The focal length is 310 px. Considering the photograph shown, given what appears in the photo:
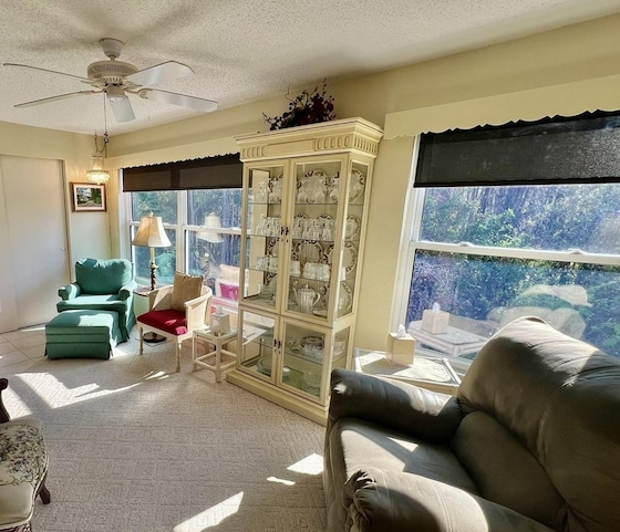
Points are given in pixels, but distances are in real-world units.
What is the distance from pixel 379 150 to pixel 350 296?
108cm

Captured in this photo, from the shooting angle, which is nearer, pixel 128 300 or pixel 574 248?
pixel 574 248

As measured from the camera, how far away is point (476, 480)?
1269mm

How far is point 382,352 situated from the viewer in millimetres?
2301

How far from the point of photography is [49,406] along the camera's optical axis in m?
2.31

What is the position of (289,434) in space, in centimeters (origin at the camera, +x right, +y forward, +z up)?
(-14, 216, -116)

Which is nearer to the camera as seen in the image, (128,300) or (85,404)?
(85,404)

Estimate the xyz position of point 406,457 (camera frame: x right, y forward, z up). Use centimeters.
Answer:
(41, 134, -81)

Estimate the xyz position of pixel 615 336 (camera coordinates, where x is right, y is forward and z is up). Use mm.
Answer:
(1644, 1698, -380)

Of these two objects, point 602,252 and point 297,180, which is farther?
point 297,180

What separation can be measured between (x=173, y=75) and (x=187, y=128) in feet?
6.45

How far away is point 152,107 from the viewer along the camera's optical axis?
2.92 metres

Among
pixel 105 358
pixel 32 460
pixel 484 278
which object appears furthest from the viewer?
pixel 105 358

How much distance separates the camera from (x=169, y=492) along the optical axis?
5.49 feet

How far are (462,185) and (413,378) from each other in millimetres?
1236

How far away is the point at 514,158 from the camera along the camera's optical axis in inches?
69.3

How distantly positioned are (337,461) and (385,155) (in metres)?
1.84

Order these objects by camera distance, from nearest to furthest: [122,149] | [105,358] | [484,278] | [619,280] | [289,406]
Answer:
[619,280]
[484,278]
[289,406]
[105,358]
[122,149]

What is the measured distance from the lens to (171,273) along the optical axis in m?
4.00

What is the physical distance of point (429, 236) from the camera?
2195 mm

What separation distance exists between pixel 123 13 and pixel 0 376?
3.06 meters

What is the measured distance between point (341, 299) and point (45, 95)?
9.88 feet

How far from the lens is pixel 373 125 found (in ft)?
6.63
